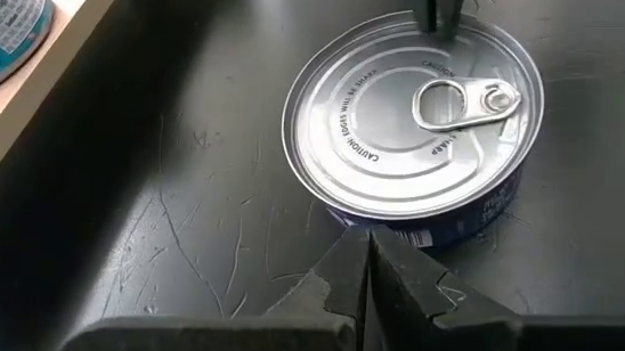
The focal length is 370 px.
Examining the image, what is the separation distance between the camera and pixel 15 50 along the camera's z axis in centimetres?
19.0

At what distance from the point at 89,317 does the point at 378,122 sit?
0.151 metres

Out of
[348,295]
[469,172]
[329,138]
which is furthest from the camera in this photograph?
[329,138]

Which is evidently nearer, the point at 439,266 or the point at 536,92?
the point at 439,266

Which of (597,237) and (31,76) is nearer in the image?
(597,237)

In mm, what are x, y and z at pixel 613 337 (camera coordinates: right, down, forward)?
(29, 16, 33)

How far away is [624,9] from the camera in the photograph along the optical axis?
149 millimetres

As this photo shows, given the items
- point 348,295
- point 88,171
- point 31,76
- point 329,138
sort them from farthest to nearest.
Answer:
point 88,171, point 31,76, point 329,138, point 348,295

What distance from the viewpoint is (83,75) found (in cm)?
26.0

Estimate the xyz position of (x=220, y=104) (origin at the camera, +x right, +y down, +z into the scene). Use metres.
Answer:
(-0.049, -0.039, 0.203)

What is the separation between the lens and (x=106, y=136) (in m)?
0.222

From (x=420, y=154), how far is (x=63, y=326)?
0.172m

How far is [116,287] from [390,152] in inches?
5.43

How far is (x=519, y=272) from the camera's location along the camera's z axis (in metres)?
0.118

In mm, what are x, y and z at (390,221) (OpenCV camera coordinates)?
(23, 13, 106)

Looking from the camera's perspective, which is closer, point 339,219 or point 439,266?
point 439,266

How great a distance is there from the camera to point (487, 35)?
0.120m

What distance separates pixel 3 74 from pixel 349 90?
0.179m

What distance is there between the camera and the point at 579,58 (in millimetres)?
146

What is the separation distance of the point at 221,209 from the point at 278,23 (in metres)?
0.118

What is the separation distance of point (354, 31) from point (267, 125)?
0.067 m

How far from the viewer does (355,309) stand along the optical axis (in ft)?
0.194

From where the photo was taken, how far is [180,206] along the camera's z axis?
0.179m
